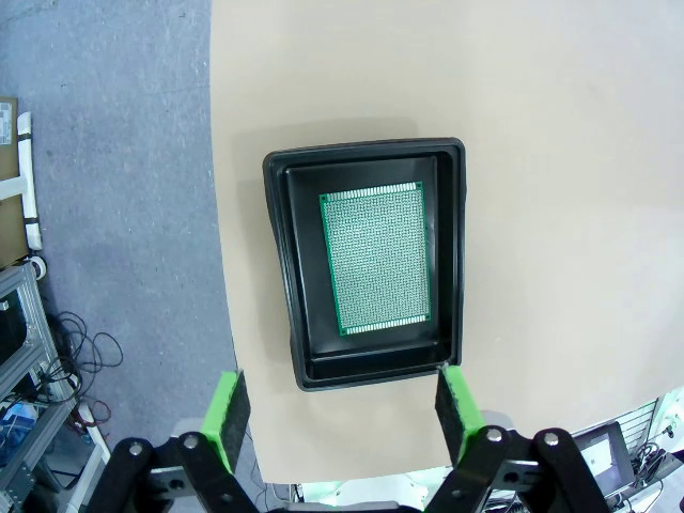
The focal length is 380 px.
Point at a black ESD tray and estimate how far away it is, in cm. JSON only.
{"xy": [328, 360], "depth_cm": 31.9}
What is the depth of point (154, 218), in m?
1.113
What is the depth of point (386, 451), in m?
0.372
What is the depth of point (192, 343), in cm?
126.5
